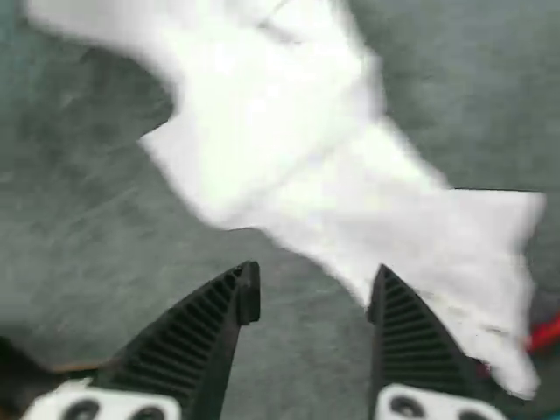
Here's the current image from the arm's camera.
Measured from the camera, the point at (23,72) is 20.3 centimetres away.
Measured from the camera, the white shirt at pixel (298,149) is 22.4 centimetres away.
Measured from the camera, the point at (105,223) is 23.1 centimetres away.
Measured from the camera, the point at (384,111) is 22.1 centimetres away.
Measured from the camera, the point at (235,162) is 22.4 centimetres away.
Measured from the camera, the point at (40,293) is 24.5 centimetres away.
